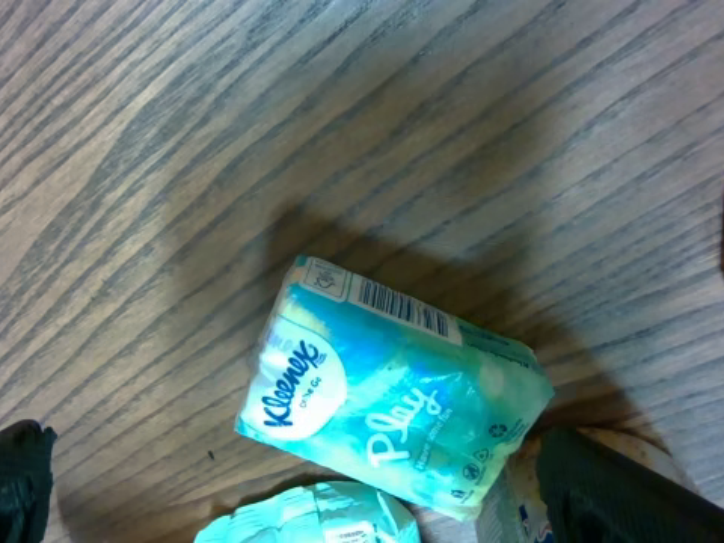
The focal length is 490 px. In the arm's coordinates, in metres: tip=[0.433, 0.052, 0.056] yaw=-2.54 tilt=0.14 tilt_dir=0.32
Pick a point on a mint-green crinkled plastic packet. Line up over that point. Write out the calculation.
Mint-green crinkled plastic packet: pixel (395, 394)
Spot straight below the gripper: (324, 354)
Offset right in the image ≈ 0.018 m
Offset up in the image ≈ -0.010 m
Image right, in the arm's axes = (cos(yaw), sin(yaw)) = (cos(-2.54), sin(-2.54)) = (-0.824, -0.566)
Image up, in the arm's axes = (-sin(yaw), cos(yaw)) = (0.566, -0.824)
Move = offset right × image right + offset up × image up = 0.018 × (-0.824, -0.566) + (-0.010) × (0.566, -0.824) = (-0.020, -0.002) m
Goal = tip + move = (0.433, 0.052) + (-0.020, -0.002) = (0.413, 0.050) m
Distance to move = √((-0.020)² + (-0.002)²) = 0.02010 m
Already lined up (within 0.02 m)? 0.02010 ≥ 0.02, so no
